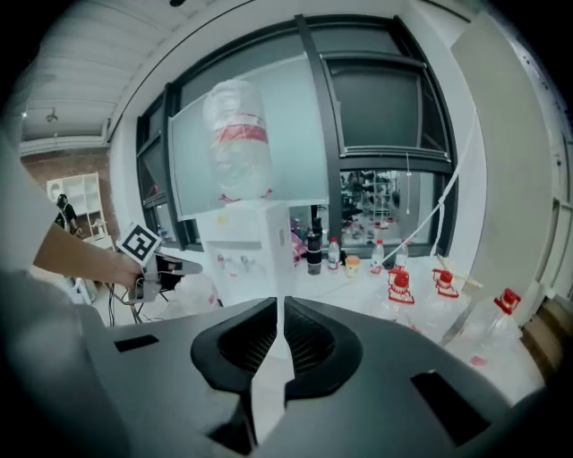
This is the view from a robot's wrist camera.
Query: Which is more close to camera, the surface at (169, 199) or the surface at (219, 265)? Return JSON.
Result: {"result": "surface at (219, 265)"}
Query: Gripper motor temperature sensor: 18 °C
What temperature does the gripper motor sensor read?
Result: The gripper motor sensor reads 18 °C.
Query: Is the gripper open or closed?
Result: Closed, or nearly so.
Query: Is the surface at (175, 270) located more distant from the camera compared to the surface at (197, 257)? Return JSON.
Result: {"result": false}
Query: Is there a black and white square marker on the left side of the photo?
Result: Yes, there is.
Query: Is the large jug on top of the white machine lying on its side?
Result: No, it's upright.
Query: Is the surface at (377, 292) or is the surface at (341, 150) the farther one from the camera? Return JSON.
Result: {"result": "surface at (341, 150)"}
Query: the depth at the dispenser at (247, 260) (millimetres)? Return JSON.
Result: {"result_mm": 487}
